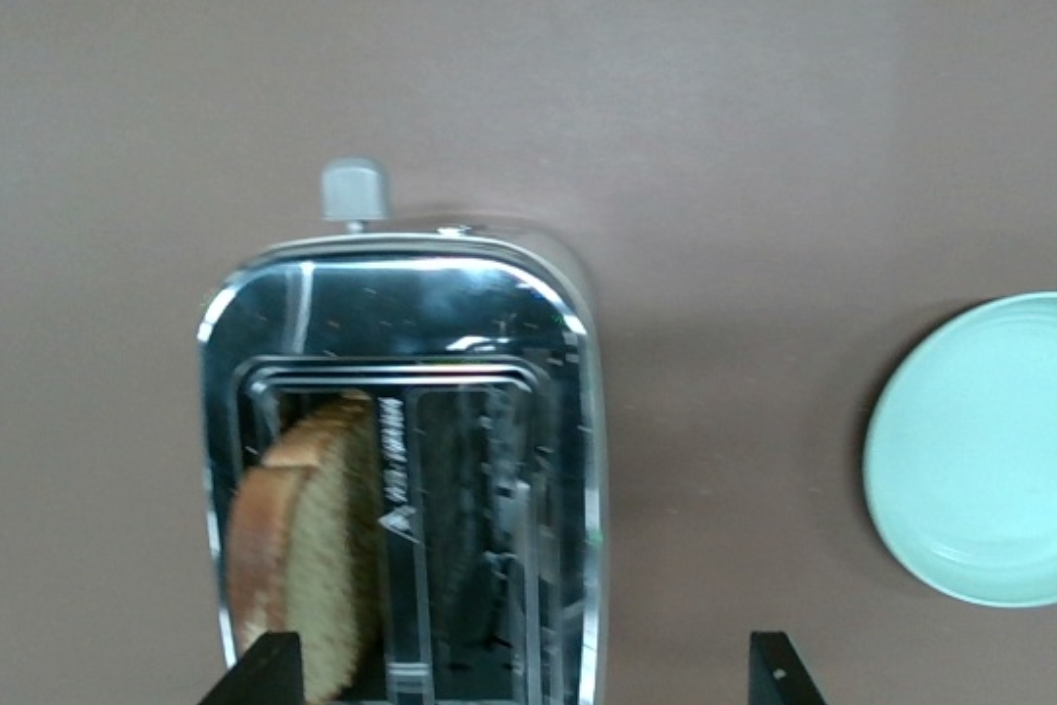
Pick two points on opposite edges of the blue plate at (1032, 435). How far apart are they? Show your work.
Actual size ≈ 19.9 cm
Edge pixels: (1029, 294), (1029, 606)
Size in pixels = 606 − 294 = 312 px
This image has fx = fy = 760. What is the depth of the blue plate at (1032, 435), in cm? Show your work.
Distance from the camera = focal length × actual size ÷ size in pixels = 760 × 19.9 ÷ 312 = 48.5 cm
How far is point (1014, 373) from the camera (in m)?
0.459
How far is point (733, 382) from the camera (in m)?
0.467
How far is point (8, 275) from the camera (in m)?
0.455
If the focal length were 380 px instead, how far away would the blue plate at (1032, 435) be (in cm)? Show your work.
Distance from the camera = focal length × actual size ÷ size in pixels = 380 × 19.9 ÷ 312 = 24.2 cm
